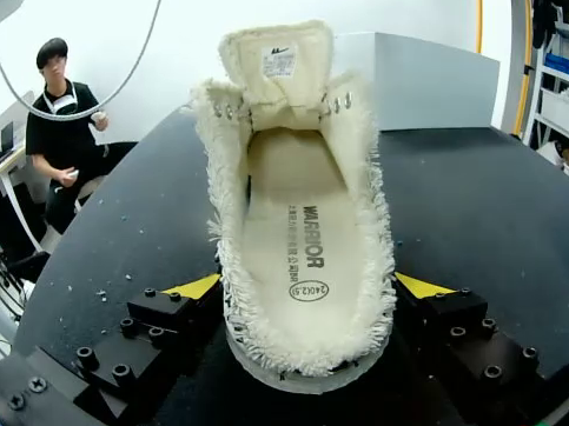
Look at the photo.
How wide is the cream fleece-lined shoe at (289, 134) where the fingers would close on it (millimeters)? Approximately 72 millimeters
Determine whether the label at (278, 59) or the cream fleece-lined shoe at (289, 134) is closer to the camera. The label
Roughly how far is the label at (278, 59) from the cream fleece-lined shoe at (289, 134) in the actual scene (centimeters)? Approximately 5.9 centimeters
